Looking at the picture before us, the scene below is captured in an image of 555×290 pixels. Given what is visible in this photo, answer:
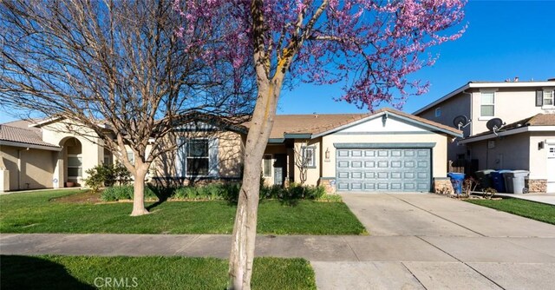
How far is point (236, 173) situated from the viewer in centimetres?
1439

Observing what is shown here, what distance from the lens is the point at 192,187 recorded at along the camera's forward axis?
1248 cm

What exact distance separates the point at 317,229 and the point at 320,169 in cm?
795

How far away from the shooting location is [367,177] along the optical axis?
14547mm

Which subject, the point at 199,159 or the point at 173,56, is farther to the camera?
the point at 199,159

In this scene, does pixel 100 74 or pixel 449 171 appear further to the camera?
pixel 449 171

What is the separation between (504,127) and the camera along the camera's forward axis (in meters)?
16.2

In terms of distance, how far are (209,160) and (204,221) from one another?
6.88 m

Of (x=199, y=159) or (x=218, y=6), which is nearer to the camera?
(x=218, y=6)

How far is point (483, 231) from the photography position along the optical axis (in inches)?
278

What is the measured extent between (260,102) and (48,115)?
7.85 m

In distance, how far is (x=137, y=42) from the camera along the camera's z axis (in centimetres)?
778

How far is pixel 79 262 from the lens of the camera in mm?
4922

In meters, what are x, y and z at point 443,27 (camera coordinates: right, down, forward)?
(2.31, -1.63, 4.07)

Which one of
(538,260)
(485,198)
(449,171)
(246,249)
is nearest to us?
(246,249)

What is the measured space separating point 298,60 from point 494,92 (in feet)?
61.2

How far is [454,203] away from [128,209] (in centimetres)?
1190

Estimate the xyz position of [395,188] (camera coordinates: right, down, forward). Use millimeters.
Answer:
(5779, 2154, 14406)

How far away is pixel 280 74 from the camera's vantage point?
10.9ft

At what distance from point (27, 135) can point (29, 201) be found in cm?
826

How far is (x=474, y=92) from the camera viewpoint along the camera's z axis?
18.0 metres

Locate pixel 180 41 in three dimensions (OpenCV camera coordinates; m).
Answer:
(-2.50, -2.68, 7.58)

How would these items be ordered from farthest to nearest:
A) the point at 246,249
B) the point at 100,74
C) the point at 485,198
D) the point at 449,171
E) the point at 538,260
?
the point at 449,171 → the point at 485,198 → the point at 100,74 → the point at 538,260 → the point at 246,249
